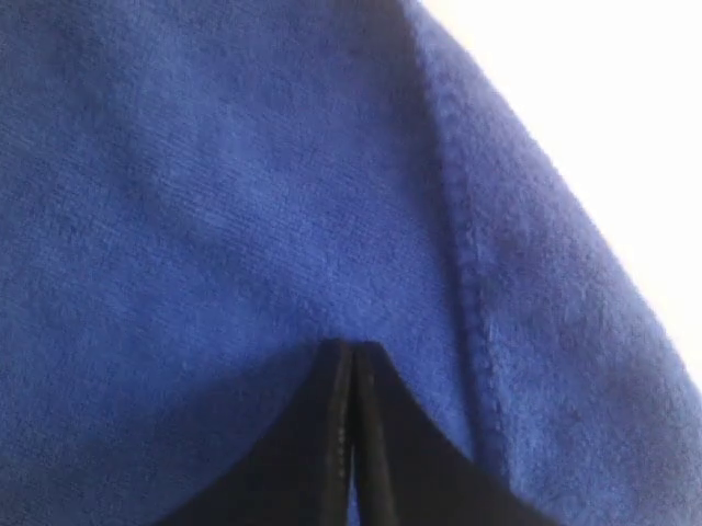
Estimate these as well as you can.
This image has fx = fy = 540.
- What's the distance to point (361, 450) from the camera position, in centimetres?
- 8.8 centimetres
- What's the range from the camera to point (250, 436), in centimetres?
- 11.9 centimetres
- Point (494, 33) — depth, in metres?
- 0.131 metres
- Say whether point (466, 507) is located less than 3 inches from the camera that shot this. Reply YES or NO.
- YES
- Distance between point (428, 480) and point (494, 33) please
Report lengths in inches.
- 4.1 inches
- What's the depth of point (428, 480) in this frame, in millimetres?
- 68 millimetres
